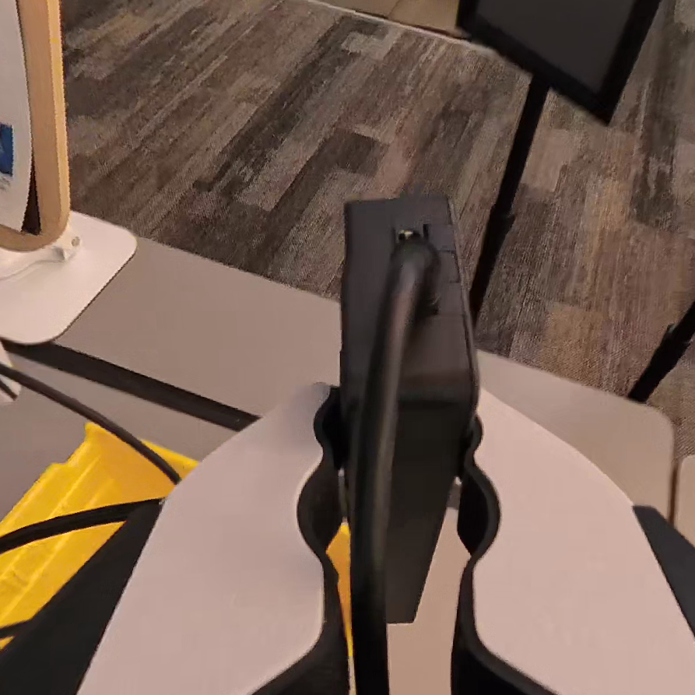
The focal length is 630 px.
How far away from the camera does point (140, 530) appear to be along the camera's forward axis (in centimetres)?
9.1

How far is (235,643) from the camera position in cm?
7.1

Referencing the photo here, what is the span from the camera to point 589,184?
2.09m

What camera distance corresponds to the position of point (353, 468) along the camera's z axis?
10.7cm

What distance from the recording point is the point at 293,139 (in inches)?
83.83

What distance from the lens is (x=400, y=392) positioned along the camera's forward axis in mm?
97
